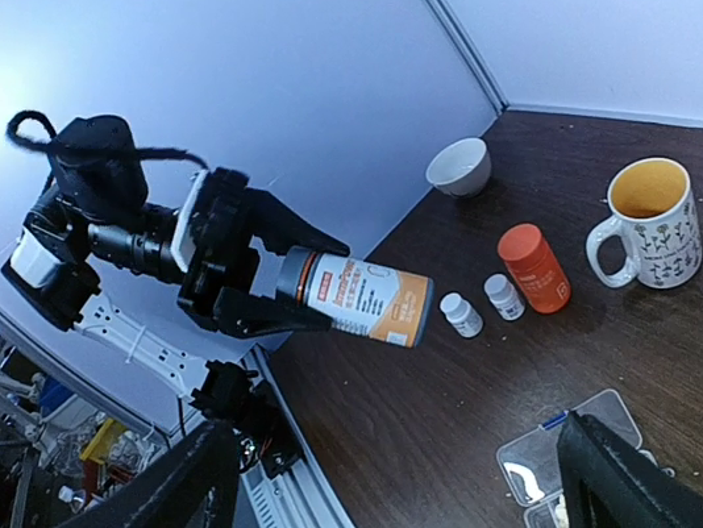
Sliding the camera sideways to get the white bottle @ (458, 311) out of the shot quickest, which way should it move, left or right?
Left.
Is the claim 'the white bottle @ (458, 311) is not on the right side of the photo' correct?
No.
